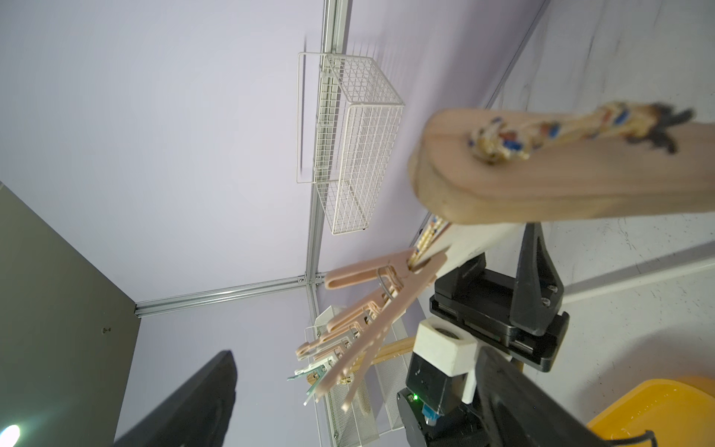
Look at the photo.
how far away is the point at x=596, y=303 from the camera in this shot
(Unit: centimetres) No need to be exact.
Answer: ~42 centimetres
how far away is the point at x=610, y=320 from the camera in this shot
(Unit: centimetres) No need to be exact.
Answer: ~40 centimetres
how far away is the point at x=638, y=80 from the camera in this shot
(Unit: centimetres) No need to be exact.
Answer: ~35 centimetres
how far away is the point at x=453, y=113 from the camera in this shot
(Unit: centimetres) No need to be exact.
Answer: ~6 centimetres
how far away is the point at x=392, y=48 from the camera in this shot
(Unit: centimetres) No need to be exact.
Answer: ~44 centimetres
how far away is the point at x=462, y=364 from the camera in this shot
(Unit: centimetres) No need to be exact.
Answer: ~17 centimetres
